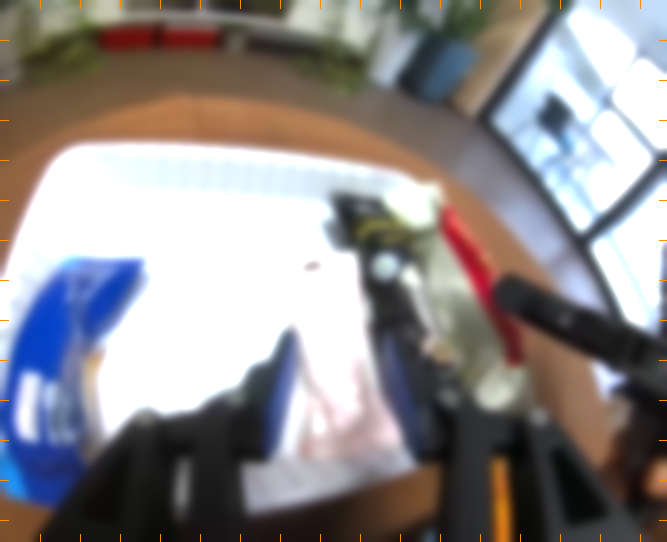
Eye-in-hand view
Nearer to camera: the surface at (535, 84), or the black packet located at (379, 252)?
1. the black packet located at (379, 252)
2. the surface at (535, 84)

1. the black packet located at (379, 252)

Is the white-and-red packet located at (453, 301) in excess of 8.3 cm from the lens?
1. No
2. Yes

2. Yes

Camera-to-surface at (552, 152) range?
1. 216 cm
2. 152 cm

1. 216 cm

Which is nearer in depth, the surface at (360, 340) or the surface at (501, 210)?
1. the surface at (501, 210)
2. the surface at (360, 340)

2. the surface at (360, 340)

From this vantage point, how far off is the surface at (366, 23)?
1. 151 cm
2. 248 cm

1. 151 cm

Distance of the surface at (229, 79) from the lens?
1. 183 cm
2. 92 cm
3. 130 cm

3. 130 cm

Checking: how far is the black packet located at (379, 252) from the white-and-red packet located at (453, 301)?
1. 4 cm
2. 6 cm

2. 6 cm

